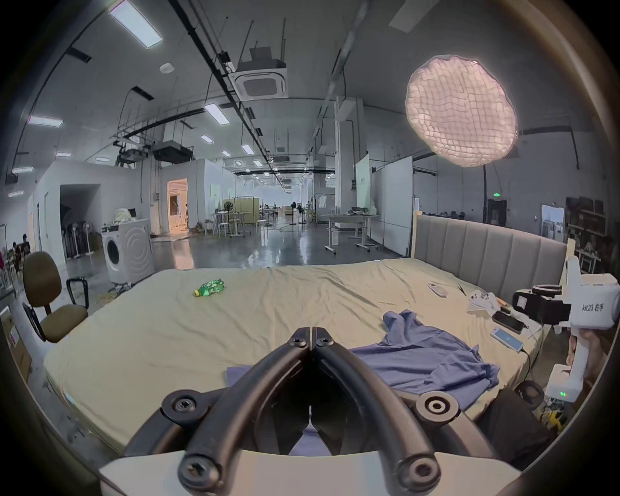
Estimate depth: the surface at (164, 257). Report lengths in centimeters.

329.7 cm.

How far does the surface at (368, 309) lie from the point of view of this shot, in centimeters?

68.2 cm.

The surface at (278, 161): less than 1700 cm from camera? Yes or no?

Yes.

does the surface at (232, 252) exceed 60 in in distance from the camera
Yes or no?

Yes.

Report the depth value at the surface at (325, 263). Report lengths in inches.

116.2 in.

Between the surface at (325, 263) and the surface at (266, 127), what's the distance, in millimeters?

6959 mm.

